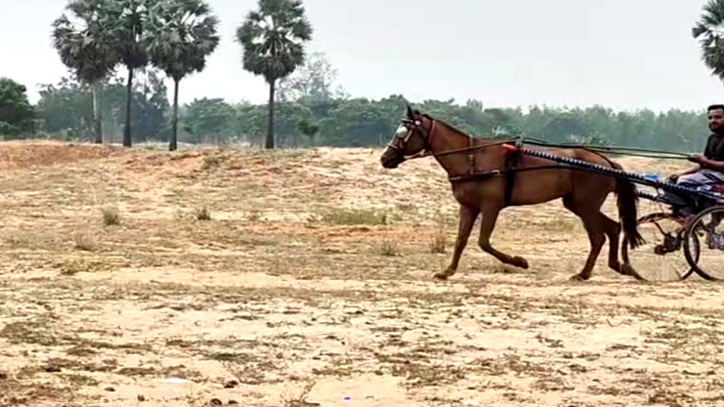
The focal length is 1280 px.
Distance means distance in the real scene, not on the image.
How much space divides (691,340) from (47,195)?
2277cm

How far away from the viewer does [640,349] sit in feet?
31.1

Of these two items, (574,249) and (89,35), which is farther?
(89,35)

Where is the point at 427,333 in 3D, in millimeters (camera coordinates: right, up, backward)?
(509, -1016, -10042)

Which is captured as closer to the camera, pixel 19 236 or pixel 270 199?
pixel 19 236

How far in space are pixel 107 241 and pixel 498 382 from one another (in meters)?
11.7

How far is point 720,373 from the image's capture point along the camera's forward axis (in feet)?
28.3

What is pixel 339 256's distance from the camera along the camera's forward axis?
57.5ft

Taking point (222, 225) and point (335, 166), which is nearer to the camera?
point (222, 225)

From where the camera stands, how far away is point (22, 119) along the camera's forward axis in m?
69.4

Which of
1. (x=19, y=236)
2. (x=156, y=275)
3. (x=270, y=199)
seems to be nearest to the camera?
(x=156, y=275)

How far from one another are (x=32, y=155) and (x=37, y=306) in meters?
39.6

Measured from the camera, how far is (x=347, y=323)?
10.4m

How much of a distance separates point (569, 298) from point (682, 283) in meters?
2.35

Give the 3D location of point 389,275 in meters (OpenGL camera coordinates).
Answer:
(0.32, -0.83, -14.82)

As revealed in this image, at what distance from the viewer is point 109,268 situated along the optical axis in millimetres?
14575

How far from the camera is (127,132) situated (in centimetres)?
5959

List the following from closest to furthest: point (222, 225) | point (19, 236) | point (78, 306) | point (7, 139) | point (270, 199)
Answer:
point (78, 306) < point (19, 236) < point (222, 225) < point (270, 199) < point (7, 139)

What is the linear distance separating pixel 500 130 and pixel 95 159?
41.7m

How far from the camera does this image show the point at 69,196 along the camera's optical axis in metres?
30.3

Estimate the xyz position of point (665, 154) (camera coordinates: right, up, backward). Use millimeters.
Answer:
(3669, 595, -15451)

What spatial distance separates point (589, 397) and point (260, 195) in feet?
76.7

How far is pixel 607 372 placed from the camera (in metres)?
8.65
